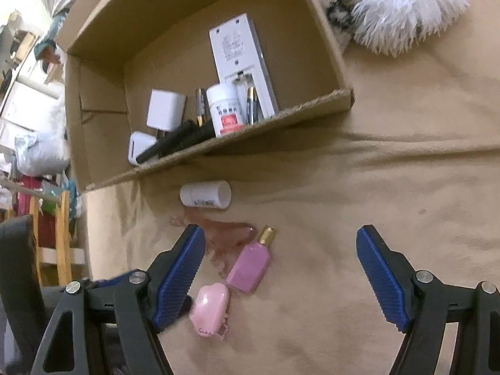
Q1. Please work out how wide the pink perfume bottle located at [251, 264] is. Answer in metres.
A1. approx. 0.026 m

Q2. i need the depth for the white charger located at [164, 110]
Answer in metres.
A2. approx. 0.237 m

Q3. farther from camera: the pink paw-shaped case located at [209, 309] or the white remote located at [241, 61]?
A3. the white remote

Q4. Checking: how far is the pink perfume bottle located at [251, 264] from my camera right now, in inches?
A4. approx. 7.5 in

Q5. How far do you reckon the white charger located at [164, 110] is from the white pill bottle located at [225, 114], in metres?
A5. approx. 0.096 m

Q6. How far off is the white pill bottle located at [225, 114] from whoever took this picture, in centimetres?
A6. approx. 19.2 cm

